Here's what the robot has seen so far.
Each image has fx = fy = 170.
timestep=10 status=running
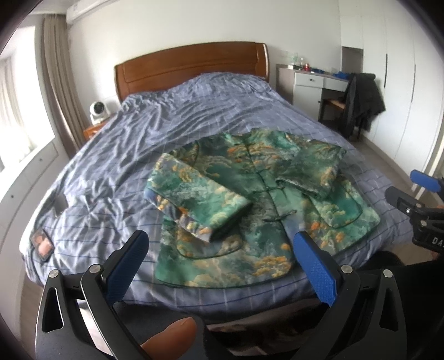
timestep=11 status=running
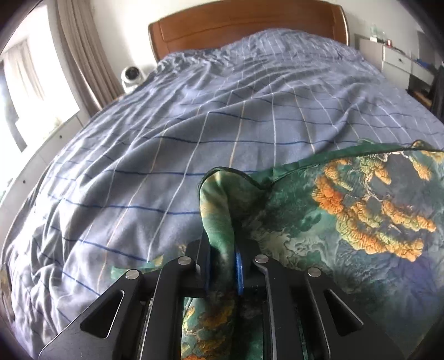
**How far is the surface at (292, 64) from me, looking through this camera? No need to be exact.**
Estimated at 0.60m.

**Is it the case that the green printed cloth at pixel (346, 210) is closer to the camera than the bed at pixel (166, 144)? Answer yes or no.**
Yes

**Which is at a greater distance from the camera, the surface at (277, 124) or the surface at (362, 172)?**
The surface at (277, 124) is the farther one.

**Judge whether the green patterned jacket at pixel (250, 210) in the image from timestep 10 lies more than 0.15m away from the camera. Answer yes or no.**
Yes

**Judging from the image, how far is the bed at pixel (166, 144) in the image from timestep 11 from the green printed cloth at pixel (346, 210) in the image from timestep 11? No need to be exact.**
roughly 0.21m

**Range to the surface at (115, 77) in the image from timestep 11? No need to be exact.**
1.50m, roughly.

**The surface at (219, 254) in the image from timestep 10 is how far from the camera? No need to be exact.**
0.31m or so.

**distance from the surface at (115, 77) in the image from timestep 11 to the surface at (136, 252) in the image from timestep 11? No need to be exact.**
Around 2.28m, point to point.

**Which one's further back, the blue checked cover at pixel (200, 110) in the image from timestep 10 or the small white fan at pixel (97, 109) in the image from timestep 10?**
I'd go with the small white fan.

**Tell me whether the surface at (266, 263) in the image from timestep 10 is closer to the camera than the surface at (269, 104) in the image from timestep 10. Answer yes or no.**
Yes

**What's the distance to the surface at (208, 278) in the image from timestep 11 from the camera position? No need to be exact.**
I'd estimate 0.07m.

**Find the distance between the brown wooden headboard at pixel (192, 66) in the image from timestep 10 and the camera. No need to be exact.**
The camera is 1.56m from the brown wooden headboard at pixel (192, 66) in the image from timestep 10.

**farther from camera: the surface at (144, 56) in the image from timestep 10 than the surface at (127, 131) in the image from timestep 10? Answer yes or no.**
Yes

